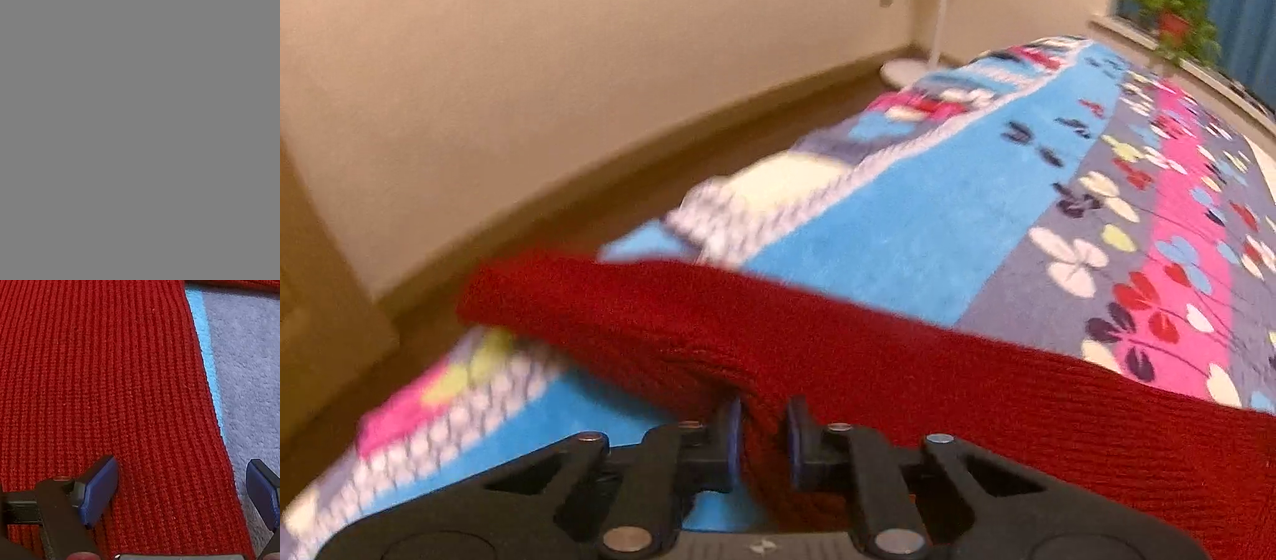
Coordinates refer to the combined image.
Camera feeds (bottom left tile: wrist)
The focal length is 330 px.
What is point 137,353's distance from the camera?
0.194 m

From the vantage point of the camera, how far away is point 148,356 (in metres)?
0.193

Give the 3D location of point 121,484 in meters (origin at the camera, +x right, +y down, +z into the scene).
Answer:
(-0.009, 0.031, 0.159)

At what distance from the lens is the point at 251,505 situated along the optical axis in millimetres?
164

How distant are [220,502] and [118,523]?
49mm

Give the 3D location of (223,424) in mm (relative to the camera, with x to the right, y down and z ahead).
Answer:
(48, 3, 189)

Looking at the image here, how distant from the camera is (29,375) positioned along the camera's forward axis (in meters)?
0.188

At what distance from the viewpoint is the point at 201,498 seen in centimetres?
15.5

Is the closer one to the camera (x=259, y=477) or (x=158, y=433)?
(x=259, y=477)

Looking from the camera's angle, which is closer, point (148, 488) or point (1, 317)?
point (148, 488)

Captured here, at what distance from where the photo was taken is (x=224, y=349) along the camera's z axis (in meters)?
0.217

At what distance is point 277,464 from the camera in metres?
0.177

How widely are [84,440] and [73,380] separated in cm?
3.8

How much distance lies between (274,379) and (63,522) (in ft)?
0.577

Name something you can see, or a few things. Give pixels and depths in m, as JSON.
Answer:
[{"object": "sweater", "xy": [16, 364], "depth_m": 0.191}]

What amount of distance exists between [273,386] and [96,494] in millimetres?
145

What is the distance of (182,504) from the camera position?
15.4 cm

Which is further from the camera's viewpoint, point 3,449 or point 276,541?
point 3,449
